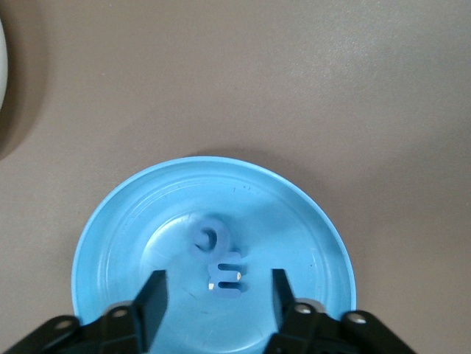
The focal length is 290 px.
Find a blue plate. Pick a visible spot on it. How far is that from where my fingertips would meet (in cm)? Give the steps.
Where the fingertips would meet: at (218, 282), depth ≈ 16.4 cm
Blue plate: at (140, 232), depth ≈ 21.2 cm
Forward = object depth − fingertip depth = 21.2 − 16.4 = 4.8 cm
Right of the fingertips ≈ -6.1 cm
Down from the fingertips ≈ -1.9 cm
Distance = √(forward² + right² + down²) = √(4.8² + (-6.1)² + (-1.9)²) = 8.0 cm
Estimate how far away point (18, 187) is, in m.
0.225
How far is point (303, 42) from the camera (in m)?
0.196
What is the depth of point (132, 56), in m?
0.206
